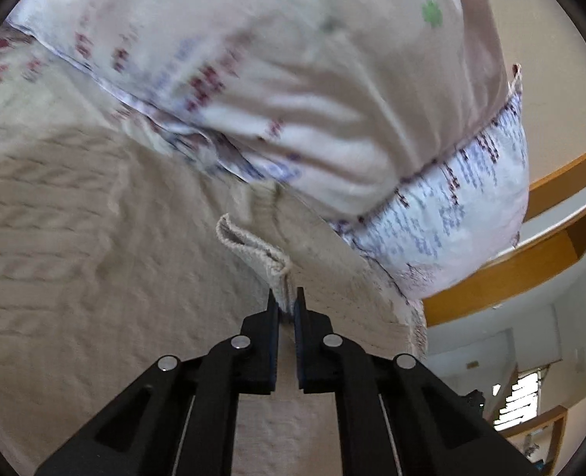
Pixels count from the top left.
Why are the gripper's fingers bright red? They aren't red; they're black.
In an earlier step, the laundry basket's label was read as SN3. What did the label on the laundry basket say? The laundry basket's label said SN3.
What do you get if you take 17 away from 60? 43
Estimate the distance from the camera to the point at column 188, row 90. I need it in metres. Looking through the camera, the point at column 188, row 90 is about 0.117 m away.
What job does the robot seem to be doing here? It seems to be gripping and handling a piece of beige fabric, perhaps to fold or tidy it.
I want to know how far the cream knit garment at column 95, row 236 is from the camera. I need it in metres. The camera is separated from the cream knit garment at column 95, row 236 by 0.087 m.
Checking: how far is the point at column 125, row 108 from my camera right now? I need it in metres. The point at column 125, row 108 lies at roughly 0.124 m from the camera.
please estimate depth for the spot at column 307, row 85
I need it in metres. The range from the camera to the spot at column 307, row 85 is 0.127 m.
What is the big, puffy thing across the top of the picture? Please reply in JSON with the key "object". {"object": "pillow"}
